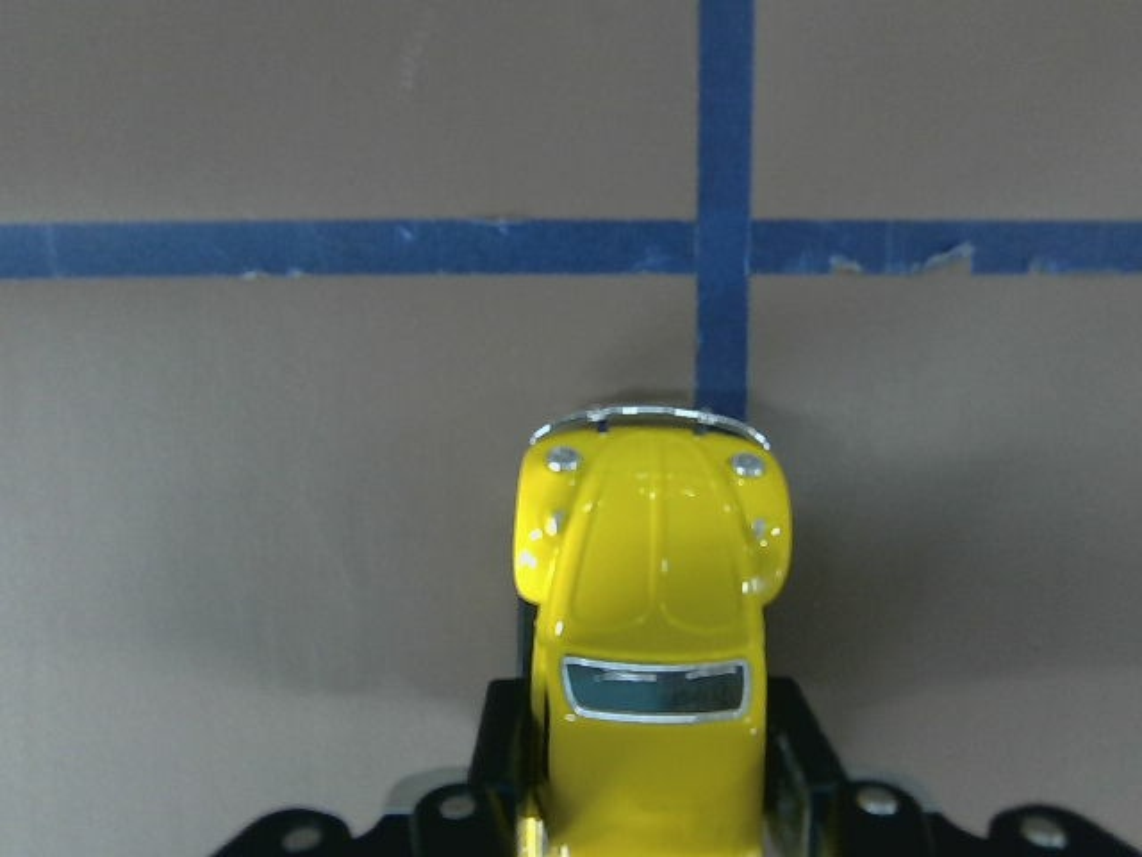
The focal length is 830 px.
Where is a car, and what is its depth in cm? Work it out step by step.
Pixel: (655, 536)
Endpoints: (534, 631), (762, 631)
Size in pixels = 762 - 534 = 228 px
Physical size: about 3.6 cm
Distance = focal length * physical size / size in pixels = 830 * 3.6 / 228 = 13.1 cm
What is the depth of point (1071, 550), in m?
0.164
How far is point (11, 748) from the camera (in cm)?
16.6
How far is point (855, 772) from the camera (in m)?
0.132
